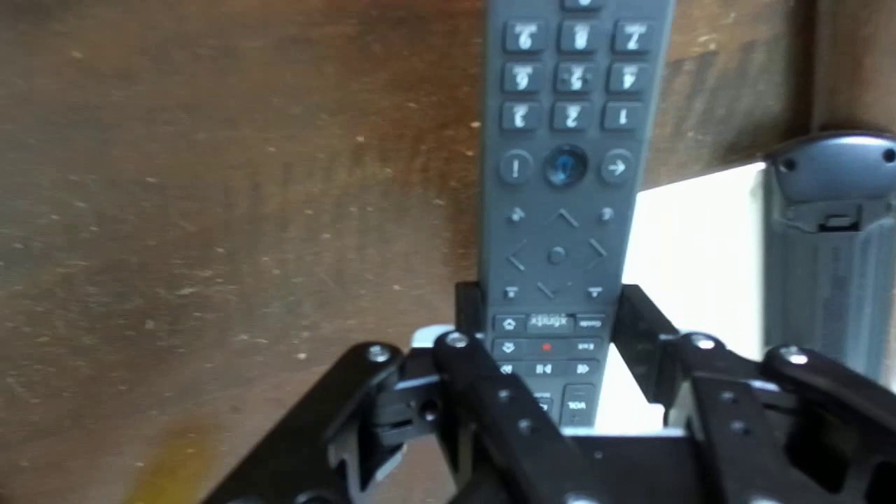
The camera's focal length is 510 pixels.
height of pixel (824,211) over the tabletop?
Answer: Its height is 3.7 centimetres.
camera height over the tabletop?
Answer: It's 22.3 centimetres up.
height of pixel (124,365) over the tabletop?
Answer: Its height is 0.0 centimetres.
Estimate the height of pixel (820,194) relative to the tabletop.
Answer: It's 3.5 centimetres up.
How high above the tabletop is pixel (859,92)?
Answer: Its height is 1.7 centimetres.
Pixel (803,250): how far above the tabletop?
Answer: It's 3.4 centimetres up.
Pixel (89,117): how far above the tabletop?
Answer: It's 0.0 centimetres up.
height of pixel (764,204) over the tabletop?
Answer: It's 1.9 centimetres up.
